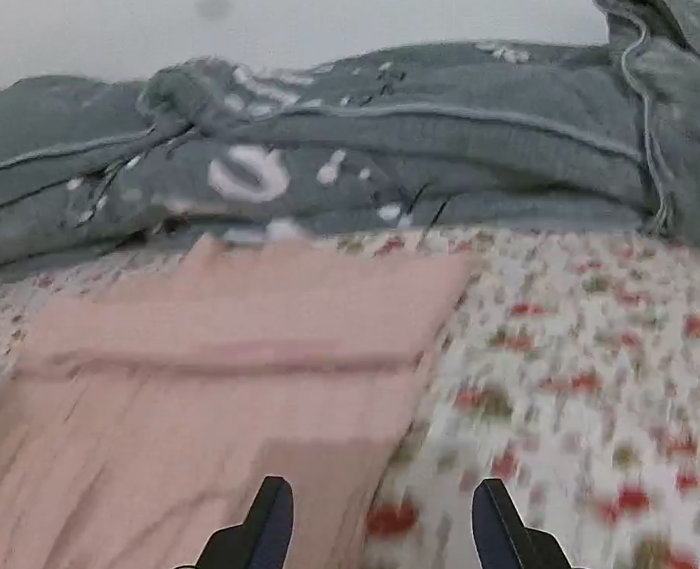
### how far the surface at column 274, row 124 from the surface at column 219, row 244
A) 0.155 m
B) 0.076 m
A) 0.155 m

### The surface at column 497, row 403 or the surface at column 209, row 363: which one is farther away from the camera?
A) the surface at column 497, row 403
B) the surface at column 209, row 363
B) the surface at column 209, row 363

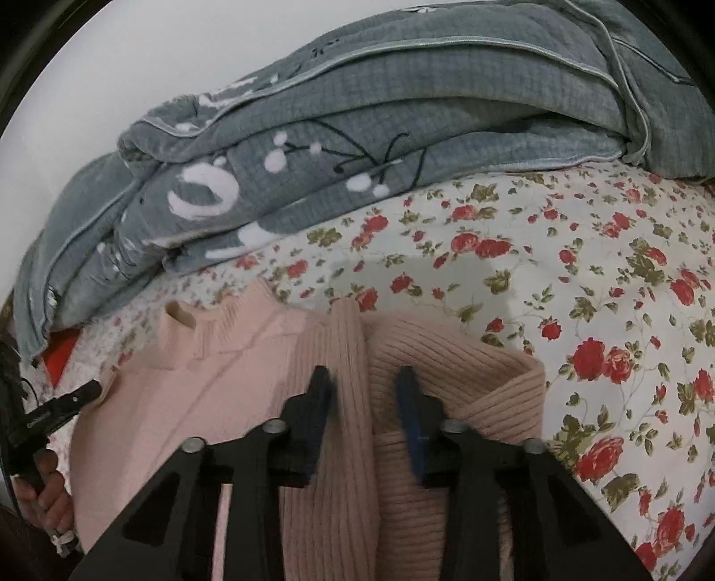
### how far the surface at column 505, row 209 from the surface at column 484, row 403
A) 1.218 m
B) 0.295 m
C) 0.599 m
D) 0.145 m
D) 0.145 m

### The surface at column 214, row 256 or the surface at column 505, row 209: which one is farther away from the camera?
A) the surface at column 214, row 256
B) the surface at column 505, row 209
A) the surface at column 214, row 256

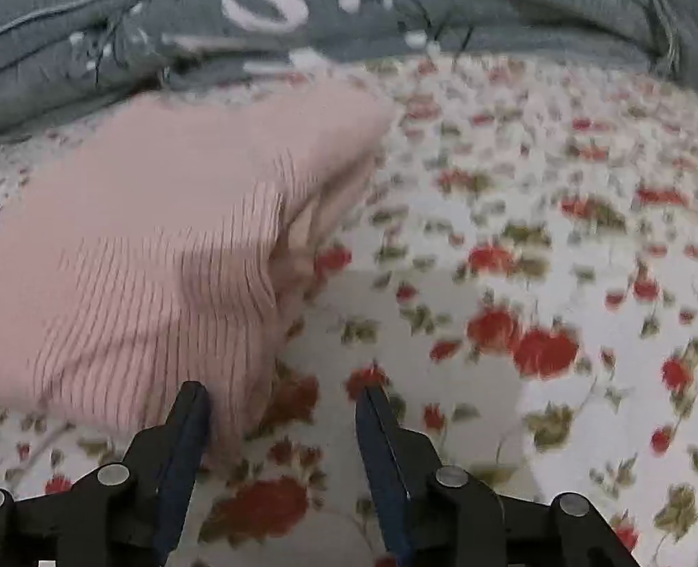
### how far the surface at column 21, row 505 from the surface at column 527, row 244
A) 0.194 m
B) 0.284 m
A) 0.194 m

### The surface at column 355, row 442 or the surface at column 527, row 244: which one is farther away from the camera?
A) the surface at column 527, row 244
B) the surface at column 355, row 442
A) the surface at column 527, row 244

